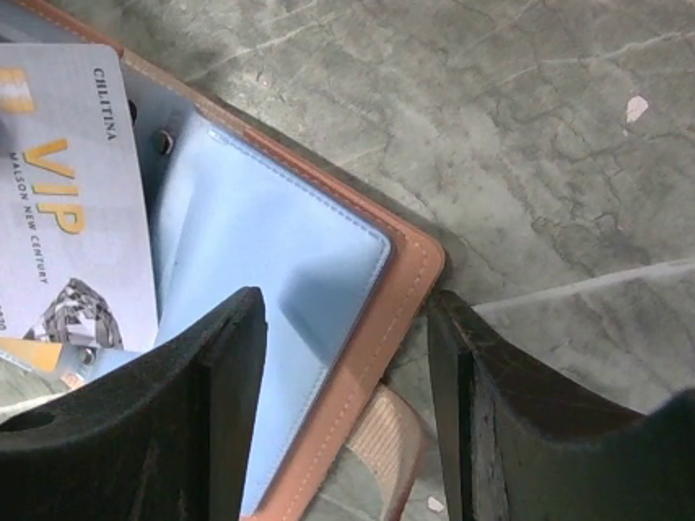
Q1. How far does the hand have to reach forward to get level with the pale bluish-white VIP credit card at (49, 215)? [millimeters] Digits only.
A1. 25

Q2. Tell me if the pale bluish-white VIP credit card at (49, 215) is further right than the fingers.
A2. Nope.

